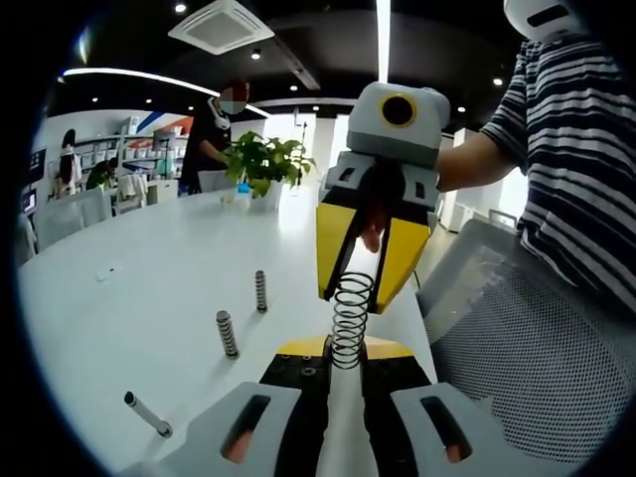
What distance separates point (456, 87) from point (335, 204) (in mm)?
3678

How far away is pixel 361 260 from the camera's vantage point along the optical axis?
46.5 centimetres

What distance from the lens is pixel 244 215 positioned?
28.22 inches

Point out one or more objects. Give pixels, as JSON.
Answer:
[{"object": "bare pin", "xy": [148, 413]}, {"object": "spring", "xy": [350, 316]}, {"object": "table", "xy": [150, 298]}]

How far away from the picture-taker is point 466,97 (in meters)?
2.32

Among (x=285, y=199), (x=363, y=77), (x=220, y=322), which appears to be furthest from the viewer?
(x=363, y=77)

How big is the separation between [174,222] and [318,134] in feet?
12.86

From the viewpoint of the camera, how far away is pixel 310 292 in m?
0.33

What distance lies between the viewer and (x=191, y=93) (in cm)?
275.2

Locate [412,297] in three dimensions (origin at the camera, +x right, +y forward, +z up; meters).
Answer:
(0.130, 0.340, -0.090)

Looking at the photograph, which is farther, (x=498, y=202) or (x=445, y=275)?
(x=498, y=202)

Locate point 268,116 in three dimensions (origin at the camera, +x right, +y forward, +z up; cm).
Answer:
(-154.5, 388.3, 288.2)

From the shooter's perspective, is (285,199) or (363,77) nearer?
(285,199)

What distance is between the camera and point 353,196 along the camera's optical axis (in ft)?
0.40

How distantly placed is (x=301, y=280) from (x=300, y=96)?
4132 millimetres

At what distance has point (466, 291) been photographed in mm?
262

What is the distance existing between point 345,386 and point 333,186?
18.0cm

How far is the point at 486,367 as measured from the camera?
6.21 inches
